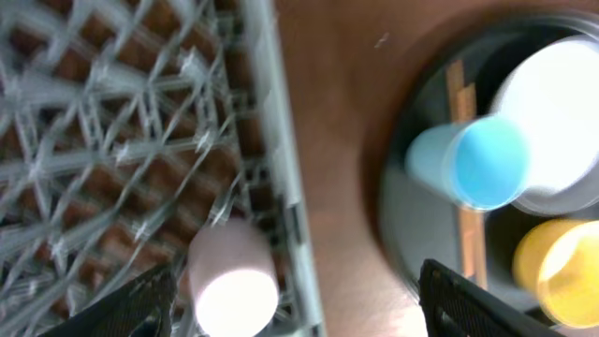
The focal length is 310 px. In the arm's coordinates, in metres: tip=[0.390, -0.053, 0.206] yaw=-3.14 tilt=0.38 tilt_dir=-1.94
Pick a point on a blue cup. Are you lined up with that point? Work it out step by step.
Blue cup: at (469, 157)
Spot straight below the gripper: (268, 182)
Gap right in the image ≈ 0.193 m
Gap up in the image ≈ 0.026 m
Image right, in the arm's axes = (cos(yaw), sin(yaw)) = (cos(-3.14), sin(-3.14)) = (-1.000, -0.002)
Image up, in the arm's axes = (-sin(yaw), cos(yaw)) = (0.002, -1.000)
Move = gap right * image right + gap up * image up = 0.193 * (-1.000, -0.002) + 0.026 * (0.002, -1.000) = (-0.193, -0.026) m
Target = tip + move = (0.390, -0.053) + (-0.193, -0.026) = (0.197, -0.079) m
Distance to move = sqrt((-0.193)^2 + (-0.026)^2) = 0.195 m
Lined up (within 0.02 m)? 0.195 >= 0.02, so no
